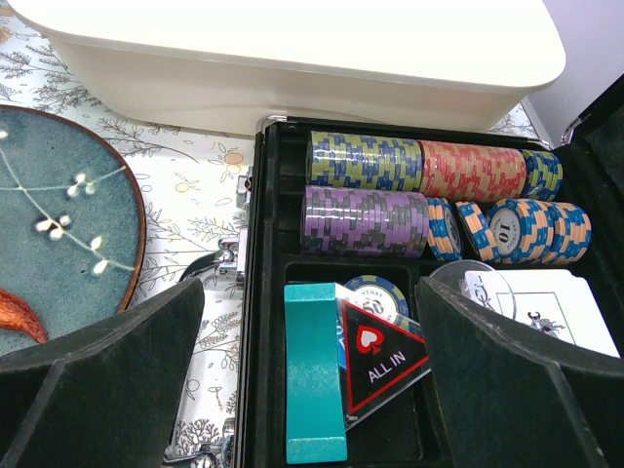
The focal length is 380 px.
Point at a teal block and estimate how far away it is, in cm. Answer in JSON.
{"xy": [315, 423], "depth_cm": 15.9}
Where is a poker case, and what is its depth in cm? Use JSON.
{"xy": [404, 434], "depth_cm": 18.1}
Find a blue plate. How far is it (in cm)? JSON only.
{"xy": [72, 214], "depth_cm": 21.4}
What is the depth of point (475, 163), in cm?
23.3
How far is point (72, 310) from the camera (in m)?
0.185
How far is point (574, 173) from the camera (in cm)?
24.2
